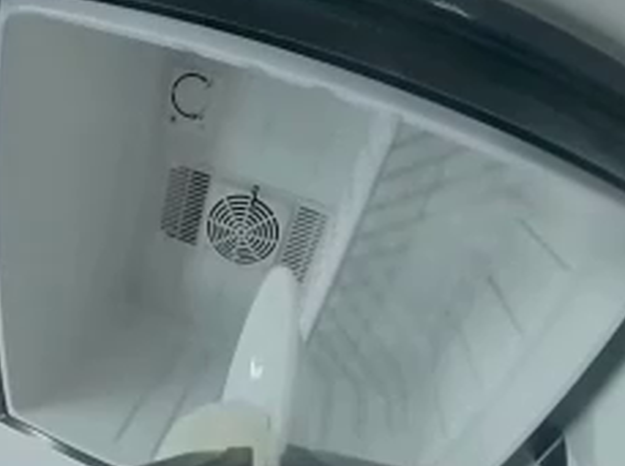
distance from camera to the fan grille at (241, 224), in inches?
17.5
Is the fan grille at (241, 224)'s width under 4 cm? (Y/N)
N.
